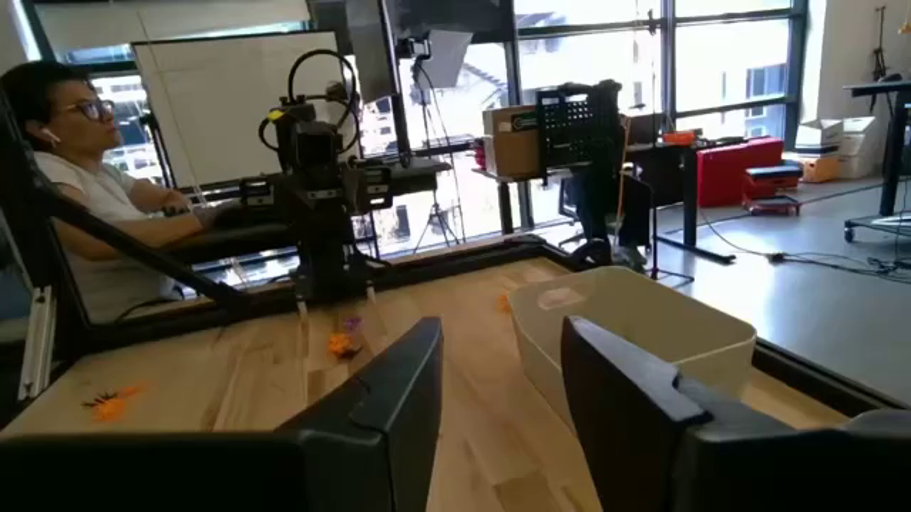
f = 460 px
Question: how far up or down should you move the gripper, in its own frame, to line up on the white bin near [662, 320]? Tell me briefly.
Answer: The gripper should go 15.4 cm down.

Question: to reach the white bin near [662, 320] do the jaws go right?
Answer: yes

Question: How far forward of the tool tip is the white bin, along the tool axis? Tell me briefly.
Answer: Around 29.3 cm forward.

